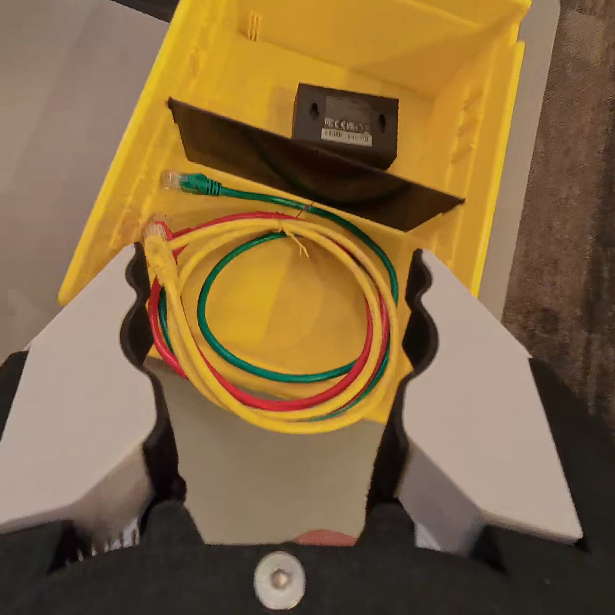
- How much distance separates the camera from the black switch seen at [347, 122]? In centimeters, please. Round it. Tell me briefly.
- Looks like 33 cm.
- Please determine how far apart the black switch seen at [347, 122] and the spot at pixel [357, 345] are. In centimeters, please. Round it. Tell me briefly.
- Around 18 cm.
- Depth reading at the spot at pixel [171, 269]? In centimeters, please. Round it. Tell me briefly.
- Roughly 23 cm.
